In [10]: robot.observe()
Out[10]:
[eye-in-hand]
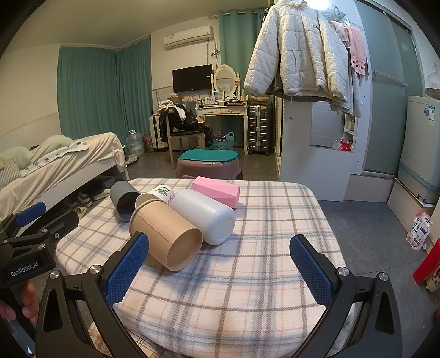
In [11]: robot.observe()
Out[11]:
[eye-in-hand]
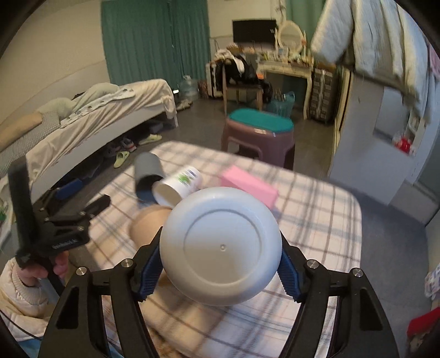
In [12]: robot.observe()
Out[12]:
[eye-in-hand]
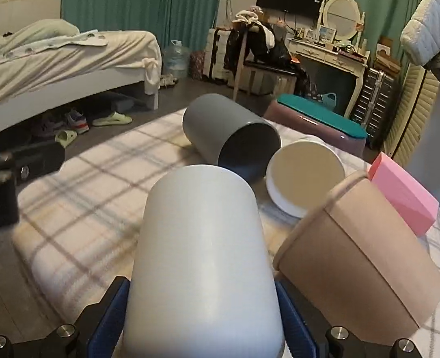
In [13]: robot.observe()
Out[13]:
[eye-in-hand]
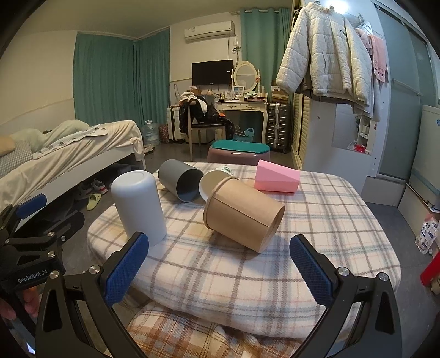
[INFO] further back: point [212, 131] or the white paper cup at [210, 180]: point [212, 131]
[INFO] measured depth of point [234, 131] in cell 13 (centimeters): 206.2
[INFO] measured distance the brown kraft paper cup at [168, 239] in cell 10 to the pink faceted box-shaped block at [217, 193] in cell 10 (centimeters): 16.9
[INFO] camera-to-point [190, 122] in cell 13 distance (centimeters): 181.6
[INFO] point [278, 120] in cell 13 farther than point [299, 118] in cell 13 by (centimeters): 37.2
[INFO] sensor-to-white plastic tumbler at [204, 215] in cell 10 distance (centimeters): 25.3
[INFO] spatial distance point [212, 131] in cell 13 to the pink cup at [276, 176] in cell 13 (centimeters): 258.9
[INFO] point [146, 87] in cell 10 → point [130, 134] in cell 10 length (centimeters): 106.8
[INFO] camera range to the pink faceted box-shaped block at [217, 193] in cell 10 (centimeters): 34.6
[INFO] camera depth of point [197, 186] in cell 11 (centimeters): 32.2
